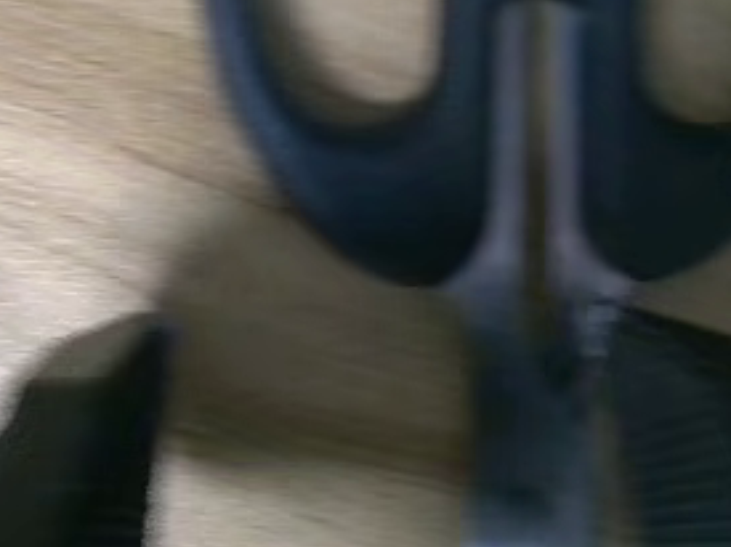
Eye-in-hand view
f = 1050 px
- How far does the black-handled scissors @ <535, 120> lie from the point of view of this shot? (in inches)
- It's roughly 4.1 in from the lens.
- Which is farther away in this picture, the spot at <532, 274> or the spot at <97, 439>?
- I think the spot at <532, 274>.
- depth of the spot at <514, 386>
(in inches)
- I'd say 4.2 in.
